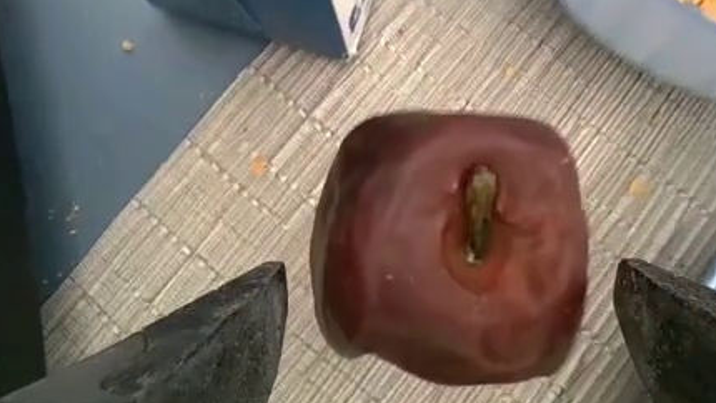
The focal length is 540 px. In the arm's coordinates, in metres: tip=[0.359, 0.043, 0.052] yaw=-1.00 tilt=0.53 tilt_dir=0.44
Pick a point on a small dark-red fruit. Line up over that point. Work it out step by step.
Small dark-red fruit: at (448, 250)
Going straight down, the gripper lands at: (460, 289)
Error right in the picture ≈ -0.002 m
Error up in the picture ≈ 0.008 m
Picture right, in the arm's axes = (cos(yaw), sin(yaw)) = (cos(-1.00), sin(-1.00)) = (0.540, -0.841)
Picture up, in the arm's axes = (-sin(yaw), cos(yaw)) = (0.841, 0.540)
Move = error right × picture right + error up × picture up = -0.002 × (0.540, -0.841) + 0.008 × (0.841, 0.540) = (0.006, 0.006) m
New position = tip + move = (0.359, 0.043) + (0.006, 0.006) = (0.365, 0.049) m
Length of the move = √(0.006² + 0.006²) = 0.008 m
Lined up before the move (within 0.02 m)? 0.008 < 0.02, so yes
